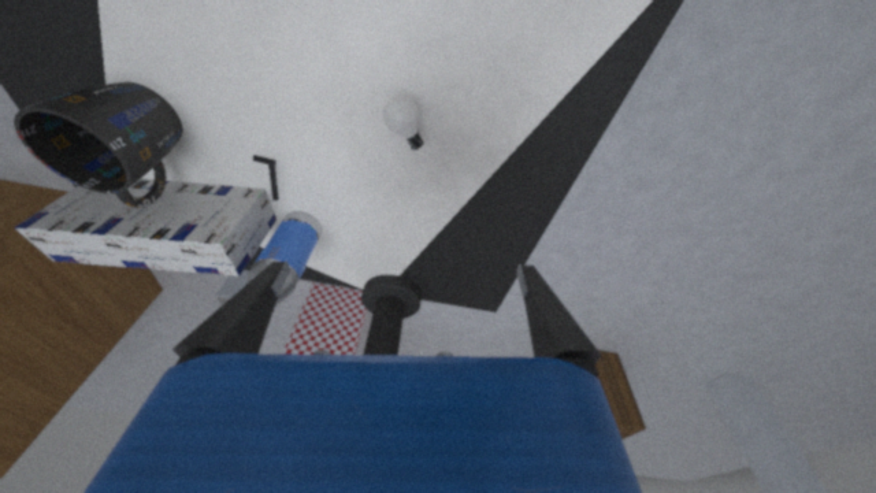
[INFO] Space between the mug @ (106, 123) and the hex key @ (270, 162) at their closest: 66 mm
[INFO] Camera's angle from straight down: 44 deg
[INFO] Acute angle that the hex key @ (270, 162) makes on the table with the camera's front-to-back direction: 12 deg
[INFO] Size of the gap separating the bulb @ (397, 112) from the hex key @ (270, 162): 134 mm
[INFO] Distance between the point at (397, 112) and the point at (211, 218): 219 mm
